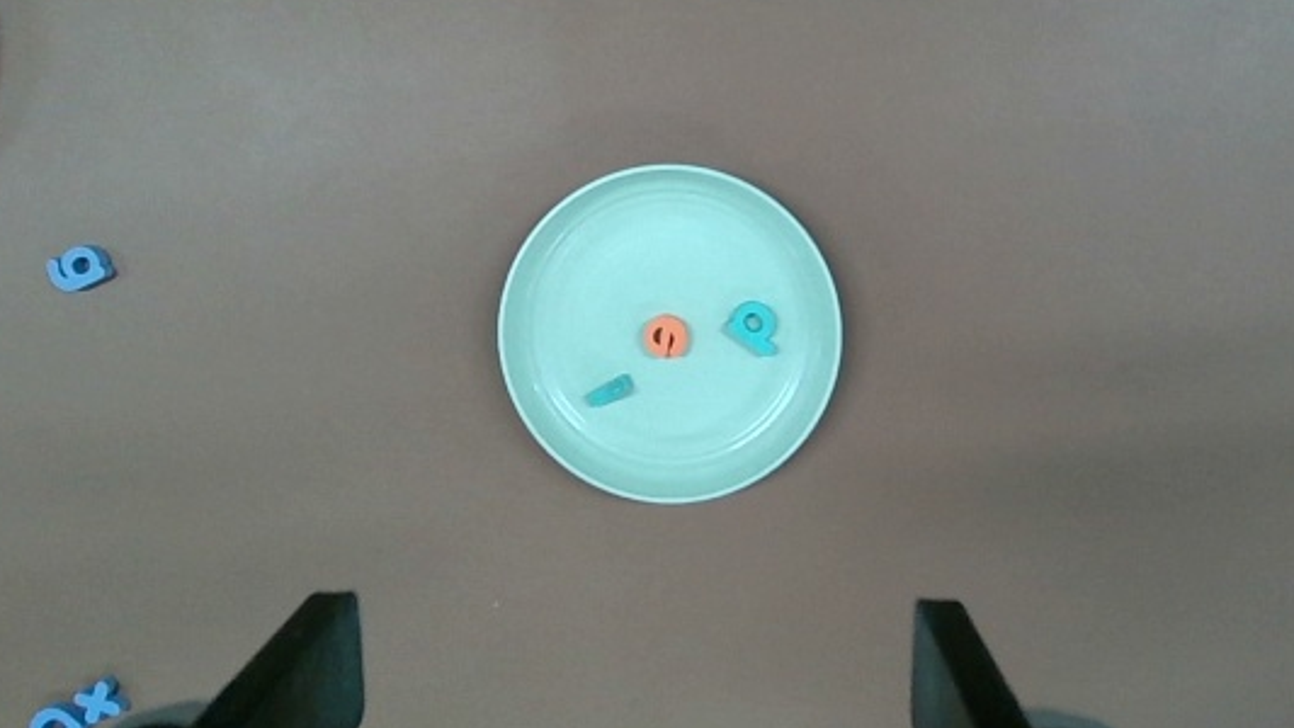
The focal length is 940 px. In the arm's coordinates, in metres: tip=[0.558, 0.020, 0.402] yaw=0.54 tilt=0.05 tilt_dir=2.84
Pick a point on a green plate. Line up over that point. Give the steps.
Green plate: pixel (688, 243)
Where the gripper would land: (706, 325)
Error right in the image ≈ -0.010 m
Error up in the image ≈ 0.049 m
Image right, in the arm's axes = (cos(yaw), sin(yaw)) = (cos(0.54), sin(0.54)) = (0.858, 0.514)
Image up, in the arm's axes = (-sin(yaw), cos(yaw)) = (-0.514, 0.858)
Move = error right × image right + error up × image up = -0.010 × (0.858, 0.514) + 0.049 × (-0.514, 0.858) = (-0.034, 0.037) m
Target = tip + move = (0.558, 0.020) + (-0.034, 0.037) = (0.524, 0.057) m
Length of the move = √((-0.034)² + 0.037²) = 0.050 m
Already lined up (within 0.02 m)? 0.050 ≥ 0.02, so no
